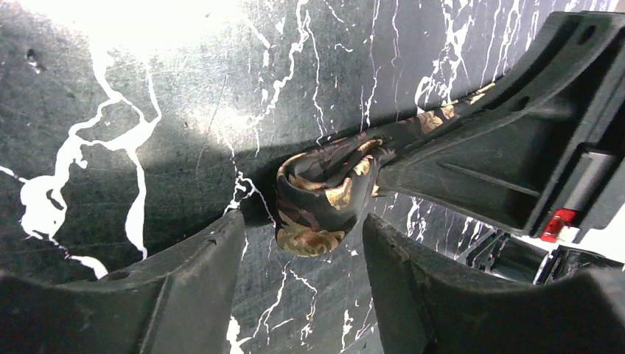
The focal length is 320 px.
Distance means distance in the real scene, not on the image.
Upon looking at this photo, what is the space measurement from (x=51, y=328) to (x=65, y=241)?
0.081 meters

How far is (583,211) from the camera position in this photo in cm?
14.5

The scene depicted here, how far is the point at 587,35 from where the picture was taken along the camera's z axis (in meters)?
0.128

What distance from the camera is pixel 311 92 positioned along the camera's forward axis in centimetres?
15.7

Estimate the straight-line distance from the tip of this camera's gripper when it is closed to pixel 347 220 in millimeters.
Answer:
21

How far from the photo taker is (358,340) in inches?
10.96

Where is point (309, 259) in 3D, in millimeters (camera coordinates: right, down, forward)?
(2, 49, 196)

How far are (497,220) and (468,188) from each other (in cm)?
2.2

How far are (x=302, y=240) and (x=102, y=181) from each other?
80 millimetres

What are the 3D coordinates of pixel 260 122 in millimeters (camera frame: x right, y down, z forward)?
(-21, -26, 143)

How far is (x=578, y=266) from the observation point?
39.2cm

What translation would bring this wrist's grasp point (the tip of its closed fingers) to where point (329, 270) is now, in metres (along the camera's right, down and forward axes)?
(0.018, 0.043, 0.066)

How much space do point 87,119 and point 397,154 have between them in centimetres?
15.5

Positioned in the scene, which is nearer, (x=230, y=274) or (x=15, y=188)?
(x=15, y=188)

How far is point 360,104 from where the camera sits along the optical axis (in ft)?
0.601

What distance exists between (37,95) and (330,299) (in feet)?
0.652

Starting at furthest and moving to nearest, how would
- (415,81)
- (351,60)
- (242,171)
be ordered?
1. (415,81)
2. (351,60)
3. (242,171)

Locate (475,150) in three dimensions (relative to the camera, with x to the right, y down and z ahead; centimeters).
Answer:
(8.5, -1.5, 15.9)

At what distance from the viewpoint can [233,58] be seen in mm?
125

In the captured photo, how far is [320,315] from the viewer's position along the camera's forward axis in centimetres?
22.4

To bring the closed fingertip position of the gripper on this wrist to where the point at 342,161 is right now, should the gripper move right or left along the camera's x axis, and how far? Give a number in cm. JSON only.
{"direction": "right", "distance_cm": 2.0}

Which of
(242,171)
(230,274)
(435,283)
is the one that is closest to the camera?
(435,283)

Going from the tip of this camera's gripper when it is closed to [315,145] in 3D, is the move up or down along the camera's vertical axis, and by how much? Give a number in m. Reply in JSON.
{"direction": "up", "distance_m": 0.036}

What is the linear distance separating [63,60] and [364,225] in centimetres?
12.0

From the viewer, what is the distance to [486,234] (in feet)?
1.444

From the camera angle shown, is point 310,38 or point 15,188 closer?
point 15,188

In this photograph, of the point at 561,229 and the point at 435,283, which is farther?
the point at 561,229
